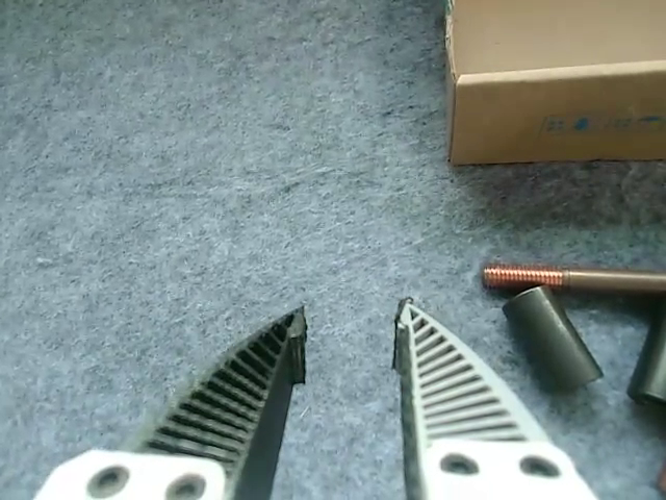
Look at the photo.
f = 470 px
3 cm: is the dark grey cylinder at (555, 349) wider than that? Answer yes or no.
No
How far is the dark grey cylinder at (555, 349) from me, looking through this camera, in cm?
15.4 cm
